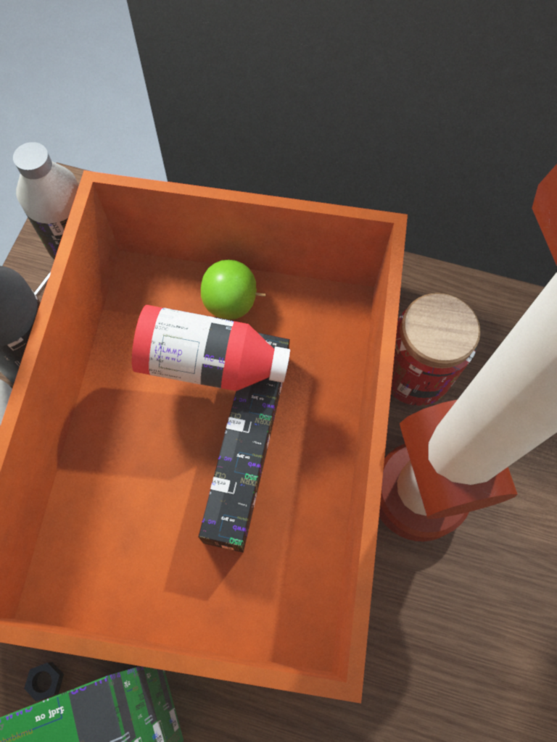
(1) Depth estimate for the nut at pixel (33,679), please.
Solution: roughly 0.538 metres
(2) From the camera's point of view, which is nearer: the bottle at pixel (204,350) or point (109,398)?
Solution: the bottle at pixel (204,350)
(3) Estimate the distance from the camera to the jar at pixel (432,348).
Solution: roughly 0.547 metres
(4) Need depth of the box at pixel (241,461) from the camera.
Solution: roughly 0.570 metres
(5) How much farther off is point (468,64) than point (214,338)?
Solution: roughly 0.226 metres
